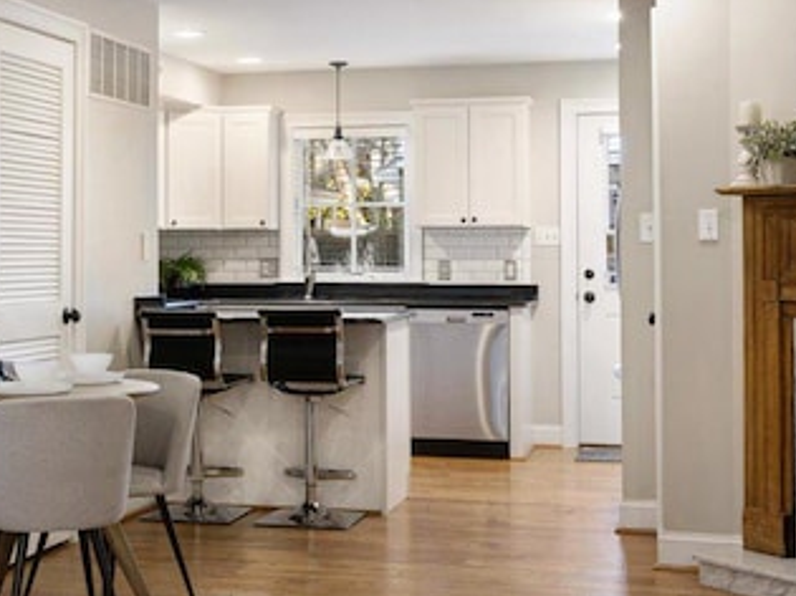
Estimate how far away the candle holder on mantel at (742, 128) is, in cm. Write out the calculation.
Edge pixels: (749, 100), (740, 184)
Actual size ≈ 34.0 cm
Apparent size = √((749 - 740)² + (184 - 100)²) = 84 px
Focal length ≈ 1380 px
Distance from the camera = focal length · actual size / apparent size = 1380 · 34.0 / 84 = 558.6 cm
